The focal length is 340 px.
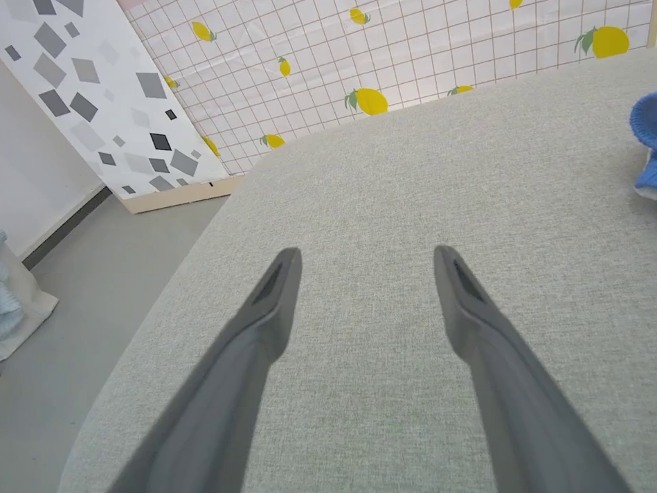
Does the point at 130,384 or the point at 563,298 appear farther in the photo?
the point at 130,384

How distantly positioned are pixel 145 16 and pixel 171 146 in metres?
0.40

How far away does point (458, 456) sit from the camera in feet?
0.50

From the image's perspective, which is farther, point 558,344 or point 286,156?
point 286,156

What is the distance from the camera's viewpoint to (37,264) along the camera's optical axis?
1522mm

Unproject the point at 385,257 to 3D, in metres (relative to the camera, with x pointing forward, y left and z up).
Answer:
(0.243, -0.042, -0.007)

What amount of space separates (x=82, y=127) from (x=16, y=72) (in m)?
0.24

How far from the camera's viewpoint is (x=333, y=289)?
24.4cm

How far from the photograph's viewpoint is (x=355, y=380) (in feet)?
0.64

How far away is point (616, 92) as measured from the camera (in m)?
0.28

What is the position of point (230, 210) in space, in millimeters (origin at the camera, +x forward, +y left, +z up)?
(419, 119, 45)

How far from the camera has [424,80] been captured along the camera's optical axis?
0.85 metres

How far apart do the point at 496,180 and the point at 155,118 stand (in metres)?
1.16

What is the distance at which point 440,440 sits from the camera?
0.16m

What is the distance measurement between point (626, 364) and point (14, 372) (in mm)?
1392

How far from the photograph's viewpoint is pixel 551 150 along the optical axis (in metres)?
0.25

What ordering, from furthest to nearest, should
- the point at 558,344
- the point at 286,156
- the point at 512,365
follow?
the point at 286,156
the point at 558,344
the point at 512,365

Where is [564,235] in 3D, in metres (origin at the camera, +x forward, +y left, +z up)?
(0.196, -0.145, 0.007)

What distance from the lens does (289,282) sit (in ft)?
0.31

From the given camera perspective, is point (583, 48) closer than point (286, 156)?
No

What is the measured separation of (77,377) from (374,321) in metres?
0.99

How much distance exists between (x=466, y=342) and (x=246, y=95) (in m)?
1.06

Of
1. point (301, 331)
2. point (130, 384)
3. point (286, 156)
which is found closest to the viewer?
point (301, 331)
